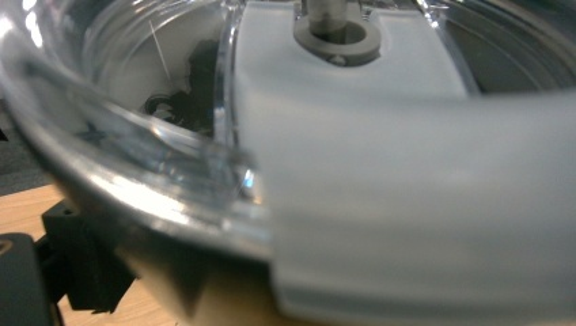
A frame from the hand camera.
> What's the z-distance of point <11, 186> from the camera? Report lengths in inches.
43 inches.
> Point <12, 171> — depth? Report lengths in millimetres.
1137 millimetres.
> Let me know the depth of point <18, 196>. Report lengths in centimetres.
35 centimetres.
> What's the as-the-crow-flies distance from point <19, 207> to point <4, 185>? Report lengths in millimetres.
1052 millimetres.
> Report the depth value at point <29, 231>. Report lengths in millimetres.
318 millimetres.
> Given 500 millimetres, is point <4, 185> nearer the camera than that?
No.
